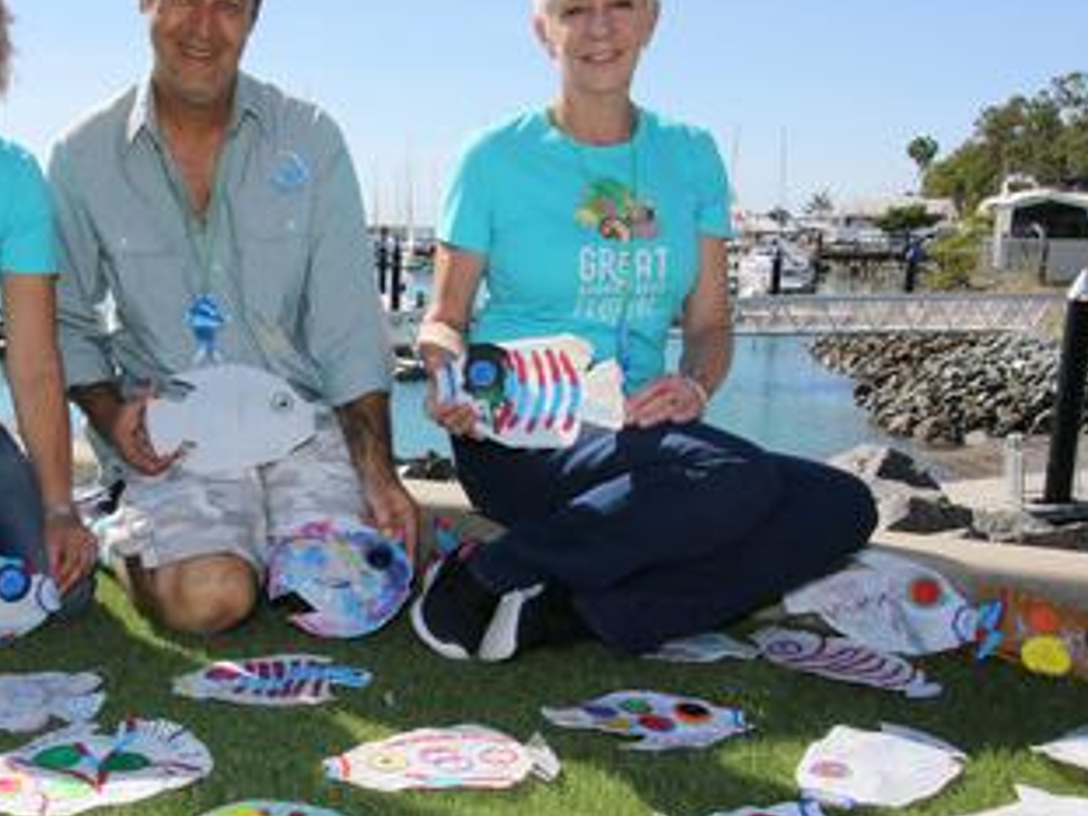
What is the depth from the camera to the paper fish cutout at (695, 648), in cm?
292.6
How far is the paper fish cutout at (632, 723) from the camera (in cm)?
249.0
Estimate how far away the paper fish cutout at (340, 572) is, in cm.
301.0
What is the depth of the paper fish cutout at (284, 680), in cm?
268.8
